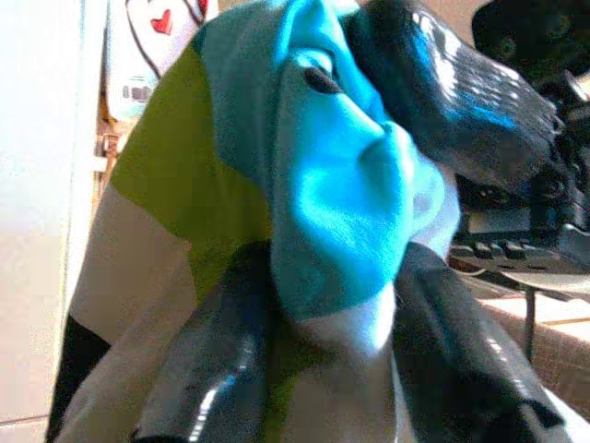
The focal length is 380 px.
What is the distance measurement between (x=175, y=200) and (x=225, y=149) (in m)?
0.024

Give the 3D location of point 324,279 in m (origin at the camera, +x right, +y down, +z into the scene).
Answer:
(0.004, 0.010, 0.063)

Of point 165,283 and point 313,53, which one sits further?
point 165,283

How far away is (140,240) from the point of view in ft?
0.344

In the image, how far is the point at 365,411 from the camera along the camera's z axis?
75 mm

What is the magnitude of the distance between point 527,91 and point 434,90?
2.6 cm

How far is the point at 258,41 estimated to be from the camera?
0.075 m

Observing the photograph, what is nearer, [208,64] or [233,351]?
[233,351]

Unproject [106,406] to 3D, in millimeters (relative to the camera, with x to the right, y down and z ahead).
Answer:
(-48, 46, 93)

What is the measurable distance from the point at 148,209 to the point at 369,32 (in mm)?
71

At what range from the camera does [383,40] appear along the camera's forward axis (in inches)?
2.56

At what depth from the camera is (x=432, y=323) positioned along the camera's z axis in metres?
0.064

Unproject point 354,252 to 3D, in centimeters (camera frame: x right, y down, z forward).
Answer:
(0.9, 0.5, 6.1)

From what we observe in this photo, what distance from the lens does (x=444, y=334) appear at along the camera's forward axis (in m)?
0.061

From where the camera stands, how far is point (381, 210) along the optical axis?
62 mm

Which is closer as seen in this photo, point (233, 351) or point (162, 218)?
point (233, 351)

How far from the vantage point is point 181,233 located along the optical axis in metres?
0.102

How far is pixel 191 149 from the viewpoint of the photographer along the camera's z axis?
96 millimetres

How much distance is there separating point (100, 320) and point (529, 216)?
13.2 centimetres

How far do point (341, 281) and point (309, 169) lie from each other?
0.019 metres

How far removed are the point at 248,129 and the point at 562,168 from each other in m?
0.083
